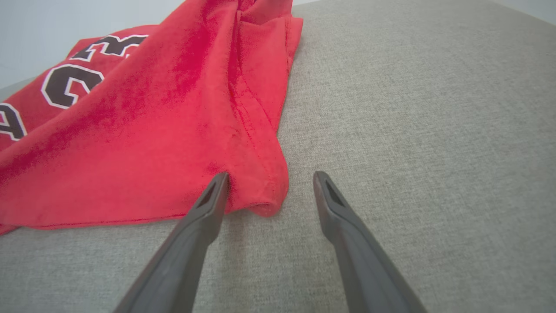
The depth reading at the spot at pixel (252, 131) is 6 inches.
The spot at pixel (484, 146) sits 5 inches from the camera.
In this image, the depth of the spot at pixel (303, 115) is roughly 6 inches.
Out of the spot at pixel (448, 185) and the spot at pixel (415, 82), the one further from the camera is the spot at pixel (415, 82).
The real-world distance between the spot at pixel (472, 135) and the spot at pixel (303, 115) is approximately 4 inches.
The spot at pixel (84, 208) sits 5 inches from the camera.
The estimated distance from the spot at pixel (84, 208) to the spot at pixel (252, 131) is 5 inches.
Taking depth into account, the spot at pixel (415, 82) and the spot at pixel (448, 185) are 3 inches apart.
